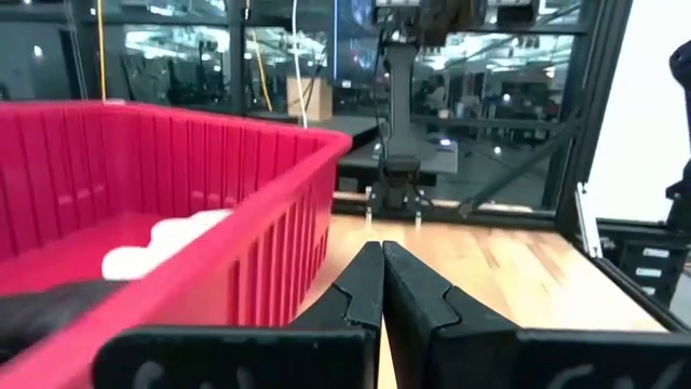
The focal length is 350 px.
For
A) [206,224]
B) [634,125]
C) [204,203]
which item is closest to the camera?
[206,224]

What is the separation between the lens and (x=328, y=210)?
0.536 metres

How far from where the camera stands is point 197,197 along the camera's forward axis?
641mm

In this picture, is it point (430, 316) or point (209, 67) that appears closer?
point (430, 316)

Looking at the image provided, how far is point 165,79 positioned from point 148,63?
0.833 feet

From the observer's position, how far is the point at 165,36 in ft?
12.511

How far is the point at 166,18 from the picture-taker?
375.2 cm

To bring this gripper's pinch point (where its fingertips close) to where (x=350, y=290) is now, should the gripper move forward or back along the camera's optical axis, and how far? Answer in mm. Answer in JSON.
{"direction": "back", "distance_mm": 38}

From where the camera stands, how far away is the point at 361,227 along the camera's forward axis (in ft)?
2.435

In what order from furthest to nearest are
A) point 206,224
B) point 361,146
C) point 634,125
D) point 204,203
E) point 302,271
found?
1. point 361,146
2. point 634,125
3. point 204,203
4. point 206,224
5. point 302,271

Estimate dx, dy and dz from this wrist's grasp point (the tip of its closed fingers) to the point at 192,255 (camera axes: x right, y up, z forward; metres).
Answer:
(-0.080, -0.007, 0.046)

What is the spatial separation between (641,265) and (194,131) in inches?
37.08

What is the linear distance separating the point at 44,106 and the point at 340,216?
0.543 m

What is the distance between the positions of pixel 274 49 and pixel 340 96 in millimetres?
1418

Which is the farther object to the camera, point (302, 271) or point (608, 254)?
point (608, 254)

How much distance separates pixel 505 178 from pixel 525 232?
0.124 metres

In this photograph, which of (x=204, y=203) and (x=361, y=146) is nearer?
(x=204, y=203)

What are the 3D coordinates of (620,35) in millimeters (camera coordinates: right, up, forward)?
(495, 296, 630)

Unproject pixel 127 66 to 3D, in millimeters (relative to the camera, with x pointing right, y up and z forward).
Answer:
(-2478, 1472, 3885)

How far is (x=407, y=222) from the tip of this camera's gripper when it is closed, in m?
0.683

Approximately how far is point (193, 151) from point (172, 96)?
3878 mm

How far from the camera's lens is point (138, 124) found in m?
0.621

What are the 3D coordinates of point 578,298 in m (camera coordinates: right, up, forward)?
(0.337, -0.148, 0.508)

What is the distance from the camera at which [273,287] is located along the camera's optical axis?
0.304 m

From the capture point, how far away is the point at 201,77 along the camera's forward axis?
12.743ft

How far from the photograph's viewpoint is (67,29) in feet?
12.293

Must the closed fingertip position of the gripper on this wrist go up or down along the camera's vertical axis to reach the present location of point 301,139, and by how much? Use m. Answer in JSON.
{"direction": "up", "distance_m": 0.114}
